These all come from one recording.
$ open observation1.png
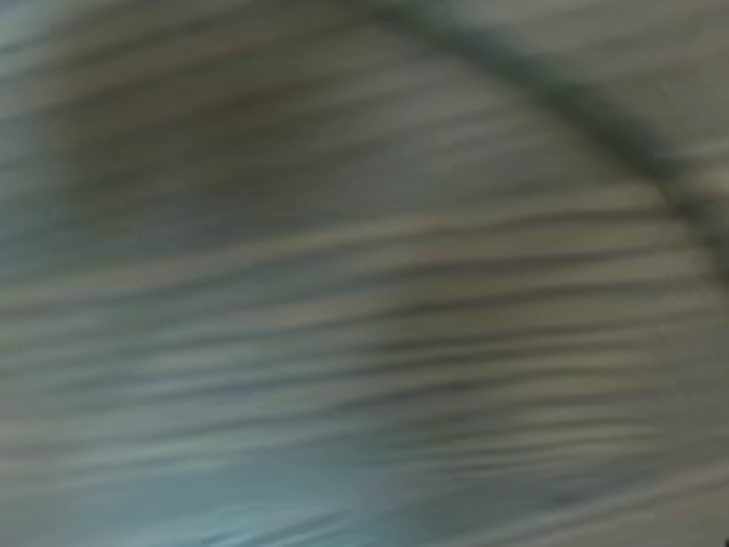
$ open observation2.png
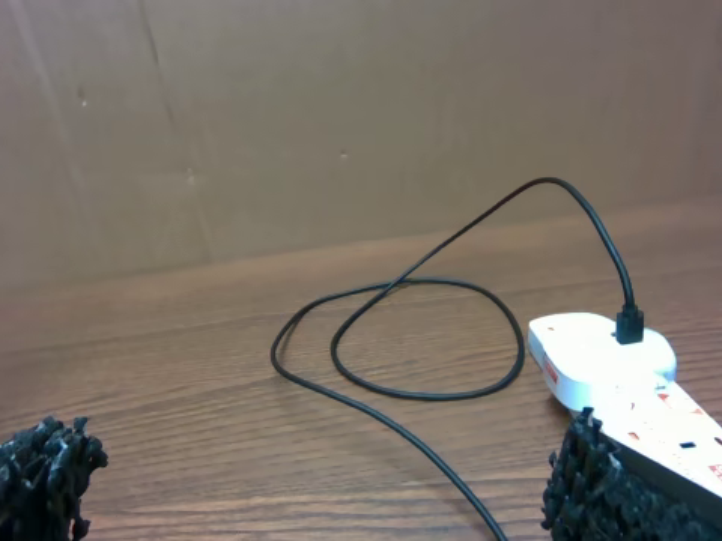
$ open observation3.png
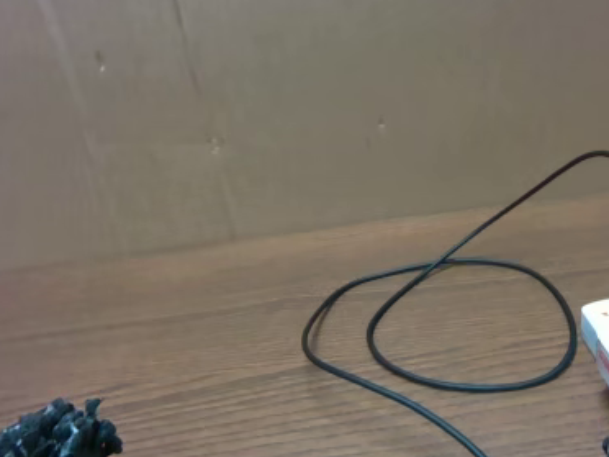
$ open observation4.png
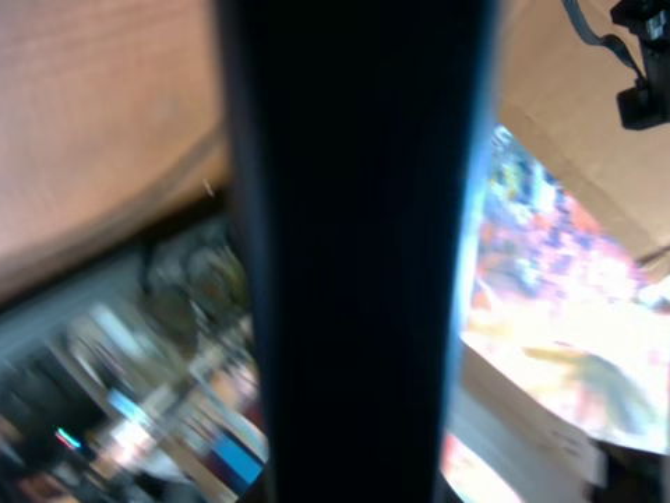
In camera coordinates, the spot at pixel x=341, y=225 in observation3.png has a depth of 25.4 in.
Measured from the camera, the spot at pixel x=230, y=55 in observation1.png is 8.8 in away.
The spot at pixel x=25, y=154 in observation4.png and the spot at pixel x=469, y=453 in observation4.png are 13.1 in apart.
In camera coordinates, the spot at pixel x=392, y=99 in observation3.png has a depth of 22.9 in.
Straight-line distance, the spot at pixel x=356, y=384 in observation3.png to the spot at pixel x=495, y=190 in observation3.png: 13.3 in.
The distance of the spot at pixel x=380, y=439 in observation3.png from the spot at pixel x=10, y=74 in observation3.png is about 21.9 in.
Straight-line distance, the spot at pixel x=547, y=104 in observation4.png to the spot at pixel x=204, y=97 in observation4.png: 25.1 in.
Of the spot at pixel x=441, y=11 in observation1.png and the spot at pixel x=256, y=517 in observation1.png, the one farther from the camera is the spot at pixel x=256, y=517 in observation1.png.
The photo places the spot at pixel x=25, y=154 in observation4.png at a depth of 7.8 in.
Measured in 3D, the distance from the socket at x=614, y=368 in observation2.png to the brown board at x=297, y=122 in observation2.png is 16.7 in.
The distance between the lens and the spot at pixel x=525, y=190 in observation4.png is 33.0 in.
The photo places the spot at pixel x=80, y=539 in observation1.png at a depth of 10.1 in.
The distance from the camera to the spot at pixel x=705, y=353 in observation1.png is 10.2 in.
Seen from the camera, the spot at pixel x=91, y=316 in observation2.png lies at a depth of 21.3 in.
